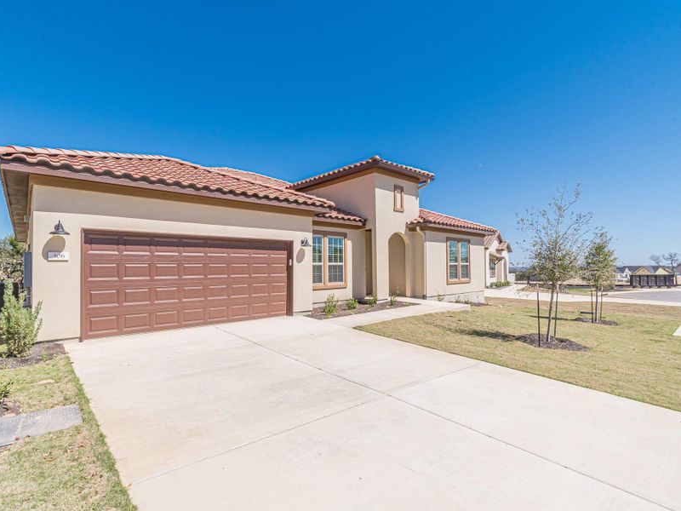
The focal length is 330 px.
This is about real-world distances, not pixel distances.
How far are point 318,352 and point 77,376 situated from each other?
13.3 feet

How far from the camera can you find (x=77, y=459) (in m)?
2.78

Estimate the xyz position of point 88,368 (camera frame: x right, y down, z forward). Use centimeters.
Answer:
(-423, 189, 527)

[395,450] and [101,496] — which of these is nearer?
[101,496]

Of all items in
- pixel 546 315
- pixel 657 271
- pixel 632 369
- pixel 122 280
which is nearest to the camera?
pixel 632 369

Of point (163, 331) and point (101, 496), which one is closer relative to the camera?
point (101, 496)

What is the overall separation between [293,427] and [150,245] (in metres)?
6.33

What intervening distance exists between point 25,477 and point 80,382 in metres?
2.49

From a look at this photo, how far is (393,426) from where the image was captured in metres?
3.64

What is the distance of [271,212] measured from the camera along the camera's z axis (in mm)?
10164

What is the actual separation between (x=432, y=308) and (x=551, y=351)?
213 inches

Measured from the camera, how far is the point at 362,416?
12.7 ft

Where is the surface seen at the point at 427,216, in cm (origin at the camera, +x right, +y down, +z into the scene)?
(430, -192, 1643)

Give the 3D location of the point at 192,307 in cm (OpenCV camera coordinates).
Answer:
(-391, 139, 845)

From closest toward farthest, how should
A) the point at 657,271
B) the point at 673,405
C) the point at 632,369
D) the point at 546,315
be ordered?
the point at 673,405, the point at 632,369, the point at 546,315, the point at 657,271

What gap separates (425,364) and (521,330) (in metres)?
5.42

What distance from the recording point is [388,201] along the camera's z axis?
14.0 metres

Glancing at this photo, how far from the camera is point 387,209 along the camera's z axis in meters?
13.9

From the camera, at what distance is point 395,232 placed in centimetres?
1434

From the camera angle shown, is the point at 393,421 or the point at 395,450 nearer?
the point at 395,450

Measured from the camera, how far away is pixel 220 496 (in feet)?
7.89

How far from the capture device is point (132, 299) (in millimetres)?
7501

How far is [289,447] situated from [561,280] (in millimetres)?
8052
